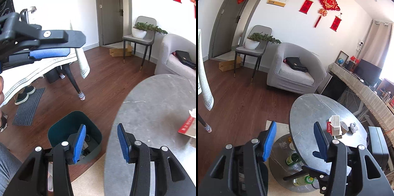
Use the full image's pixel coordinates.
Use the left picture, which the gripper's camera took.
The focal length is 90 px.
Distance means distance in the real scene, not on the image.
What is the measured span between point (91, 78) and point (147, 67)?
2.957 ft

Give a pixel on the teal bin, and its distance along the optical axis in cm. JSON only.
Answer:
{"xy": [74, 129], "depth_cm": 55.5}

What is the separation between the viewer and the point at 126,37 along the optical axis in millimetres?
1053

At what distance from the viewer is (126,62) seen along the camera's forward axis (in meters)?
1.39

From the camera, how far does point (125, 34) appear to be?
226.9 centimetres

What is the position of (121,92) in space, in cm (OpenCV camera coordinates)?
(23.6, -6.0, 92.6)

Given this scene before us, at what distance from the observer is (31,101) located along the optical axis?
0.95m

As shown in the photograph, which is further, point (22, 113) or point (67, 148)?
point (22, 113)

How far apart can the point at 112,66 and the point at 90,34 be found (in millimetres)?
1175

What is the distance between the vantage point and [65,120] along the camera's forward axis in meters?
0.45

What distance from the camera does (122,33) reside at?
7.193ft

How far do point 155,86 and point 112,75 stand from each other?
98.1cm

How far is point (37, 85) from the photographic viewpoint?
1.18m

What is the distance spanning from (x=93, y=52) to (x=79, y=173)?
1.99 meters

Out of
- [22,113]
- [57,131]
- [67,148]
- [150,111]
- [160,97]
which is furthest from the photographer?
[22,113]

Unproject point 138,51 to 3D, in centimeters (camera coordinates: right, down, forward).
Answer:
(74.6, -88.9, 146.8)

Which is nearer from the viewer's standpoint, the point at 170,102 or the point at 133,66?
the point at 170,102

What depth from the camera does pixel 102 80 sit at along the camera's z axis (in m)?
1.08
